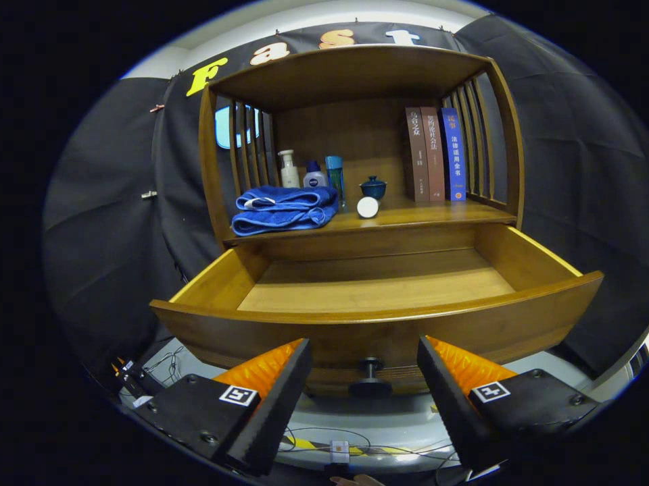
1. i need the depth for the countertop at pixel (x=441, y=214)
(Unit: centimetres)
33.6
2. How far back from the lens is the wooden drawer at pixel (x=373, y=322)? (Unit: centimetres)
12.7
3. I'd like to know which is nearer the camera: the folded blue towel at pixel (x=284, y=209) or the dark blue lidded cup at pixel (x=373, y=187).
folded blue towel
4. What is the distance between the folded blue towel at pixel (x=284, y=209) and the countertop at pixel (x=441, y=214), measured point to point? (Unit: centimetres)
26.6
5. From the camera's point of view, is pixel (x=364, y=229) or pixel (x=349, y=211) farther away?
pixel (x=349, y=211)
6. Please verify whether the lens is less than 200cm from pixel (x=216, y=125). Write 1 for yes and 0 for no.
1
7. quick q: pixel (x=386, y=197) under 29cm from the cam? Write 1 for yes and 0 for no.
0
